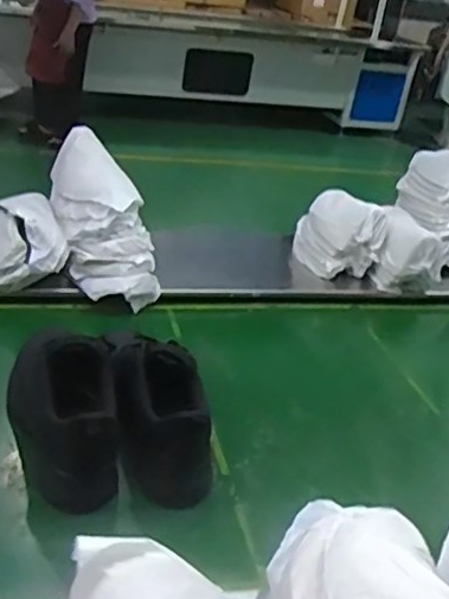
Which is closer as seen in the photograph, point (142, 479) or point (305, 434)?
point (142, 479)

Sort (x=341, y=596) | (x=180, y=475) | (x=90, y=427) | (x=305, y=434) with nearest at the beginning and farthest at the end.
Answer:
(x=341, y=596) → (x=90, y=427) → (x=180, y=475) → (x=305, y=434)

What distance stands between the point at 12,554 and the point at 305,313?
0.698 meters

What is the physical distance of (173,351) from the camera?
791mm

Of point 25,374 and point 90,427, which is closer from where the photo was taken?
point 90,427

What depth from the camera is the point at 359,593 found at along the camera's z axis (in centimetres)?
50.3

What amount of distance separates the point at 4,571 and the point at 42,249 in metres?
0.462

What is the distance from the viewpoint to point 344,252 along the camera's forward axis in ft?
3.985

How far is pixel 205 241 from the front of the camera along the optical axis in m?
1.496

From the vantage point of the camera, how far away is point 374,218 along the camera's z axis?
120.2cm

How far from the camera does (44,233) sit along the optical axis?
0.981 m

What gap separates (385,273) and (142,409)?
2.177 feet

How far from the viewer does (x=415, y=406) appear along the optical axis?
0.996 m

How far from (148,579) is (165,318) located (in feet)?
2.600

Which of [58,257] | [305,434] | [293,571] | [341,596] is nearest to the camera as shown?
[341,596]

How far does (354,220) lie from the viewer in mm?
1205

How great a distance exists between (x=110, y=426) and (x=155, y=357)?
11.5 cm

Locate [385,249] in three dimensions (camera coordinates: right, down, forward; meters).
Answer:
(0.283, -0.090, 1.235)

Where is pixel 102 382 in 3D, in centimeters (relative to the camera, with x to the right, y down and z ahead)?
(-13.9, 9.3, 75.3)

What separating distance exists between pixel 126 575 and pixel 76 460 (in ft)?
1.222

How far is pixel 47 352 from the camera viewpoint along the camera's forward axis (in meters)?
0.747

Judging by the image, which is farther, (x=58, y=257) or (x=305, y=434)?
(x=58, y=257)

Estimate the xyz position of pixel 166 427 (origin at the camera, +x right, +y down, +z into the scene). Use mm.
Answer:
(-64, 137, 726)
